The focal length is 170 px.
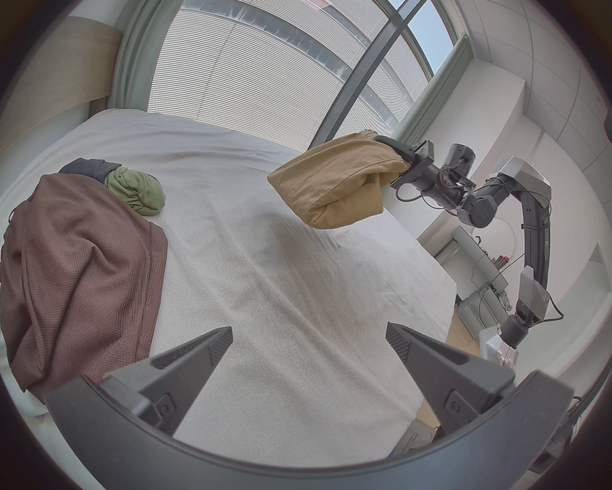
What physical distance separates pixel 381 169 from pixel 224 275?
0.903 feet

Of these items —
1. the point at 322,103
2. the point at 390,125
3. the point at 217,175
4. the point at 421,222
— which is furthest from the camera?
the point at 421,222

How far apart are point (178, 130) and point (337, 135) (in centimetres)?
126.9

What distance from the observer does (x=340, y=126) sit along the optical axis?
4.188 feet

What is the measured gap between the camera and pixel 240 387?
135 millimetres

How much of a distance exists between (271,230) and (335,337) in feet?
0.789

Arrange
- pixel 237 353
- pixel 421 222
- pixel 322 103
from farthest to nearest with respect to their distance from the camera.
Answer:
pixel 421 222 > pixel 322 103 > pixel 237 353

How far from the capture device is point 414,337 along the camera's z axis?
6.6 cm

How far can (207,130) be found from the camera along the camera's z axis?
64.0 cm

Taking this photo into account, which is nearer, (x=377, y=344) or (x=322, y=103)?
(x=377, y=344)

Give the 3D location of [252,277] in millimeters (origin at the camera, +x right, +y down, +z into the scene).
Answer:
(-83, 49, 246)

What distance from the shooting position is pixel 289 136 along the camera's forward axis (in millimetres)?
1249

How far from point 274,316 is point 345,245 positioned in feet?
0.981

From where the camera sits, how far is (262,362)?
0.546ft

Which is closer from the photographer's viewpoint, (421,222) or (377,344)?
(377,344)

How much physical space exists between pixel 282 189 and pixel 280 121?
122.6 cm

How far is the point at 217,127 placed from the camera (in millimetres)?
773

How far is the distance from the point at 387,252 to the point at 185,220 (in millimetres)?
604

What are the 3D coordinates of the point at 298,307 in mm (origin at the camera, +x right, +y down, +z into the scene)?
(-12, 97, 249)

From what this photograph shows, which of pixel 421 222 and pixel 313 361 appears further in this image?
pixel 421 222

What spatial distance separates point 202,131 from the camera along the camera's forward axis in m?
0.604

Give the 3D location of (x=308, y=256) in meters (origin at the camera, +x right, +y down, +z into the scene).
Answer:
(0.005, 0.023, 0.350)

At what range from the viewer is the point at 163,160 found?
0.317m
